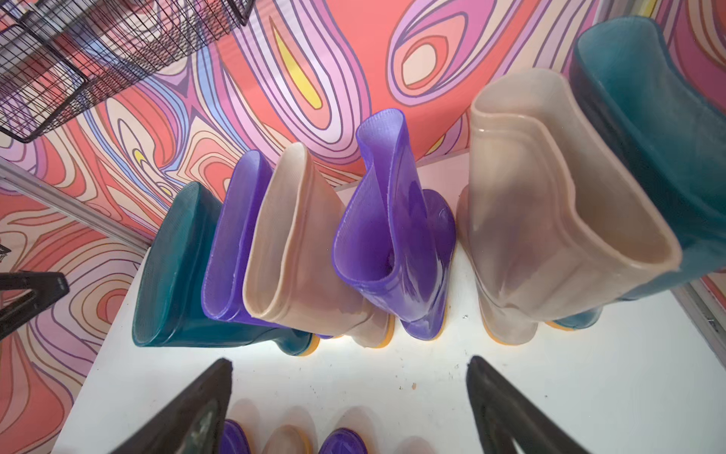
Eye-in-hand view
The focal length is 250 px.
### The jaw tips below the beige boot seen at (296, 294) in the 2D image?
Yes.

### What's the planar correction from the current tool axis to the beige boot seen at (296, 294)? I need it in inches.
To center the beige boot seen at (296, 294) on the tool axis, the gripper moves 1.7 inches to the left and 1.7 inches down.

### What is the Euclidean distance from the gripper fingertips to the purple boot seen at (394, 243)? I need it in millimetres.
It's 82 millimetres.

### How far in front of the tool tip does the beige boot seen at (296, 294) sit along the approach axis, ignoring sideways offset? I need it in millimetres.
Around 92 millimetres forward.

